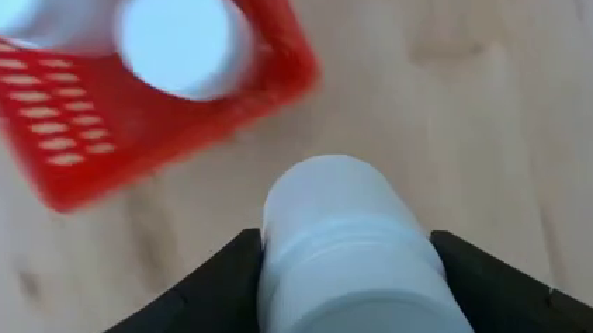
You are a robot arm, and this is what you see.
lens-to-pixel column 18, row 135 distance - 0.167 m
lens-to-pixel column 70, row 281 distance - 0.239 m
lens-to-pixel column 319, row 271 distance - 0.076 m
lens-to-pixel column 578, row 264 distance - 0.229 m
